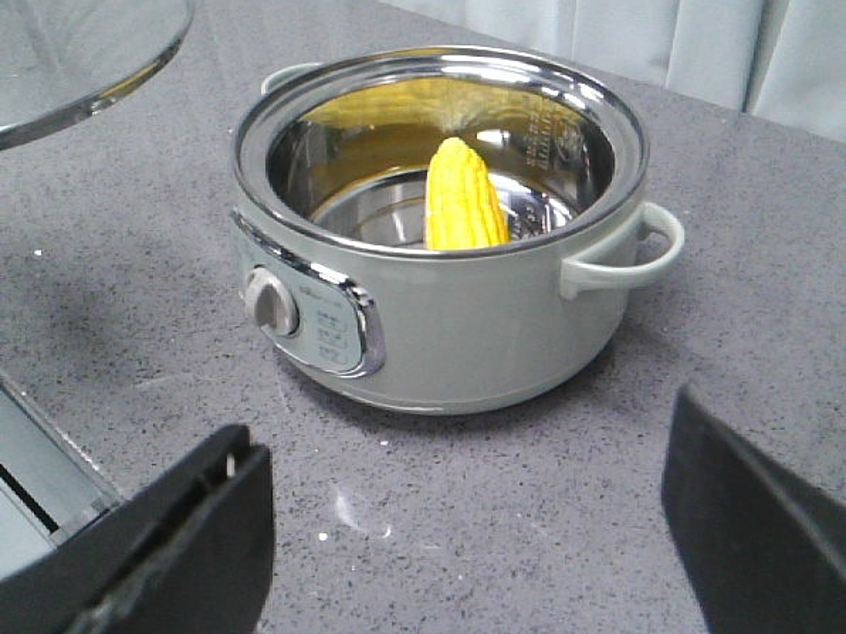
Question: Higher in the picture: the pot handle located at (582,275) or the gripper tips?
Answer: The pot handle located at (582,275) is higher in the picture.

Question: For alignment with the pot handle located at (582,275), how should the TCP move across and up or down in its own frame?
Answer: Go 6 cm right and 5 cm down.

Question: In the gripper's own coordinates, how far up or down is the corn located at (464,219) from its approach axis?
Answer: Move 4 cm down.

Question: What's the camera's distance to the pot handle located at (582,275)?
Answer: 34 cm.

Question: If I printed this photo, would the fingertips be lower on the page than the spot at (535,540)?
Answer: No.

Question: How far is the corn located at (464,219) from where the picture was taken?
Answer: Around 41 cm.

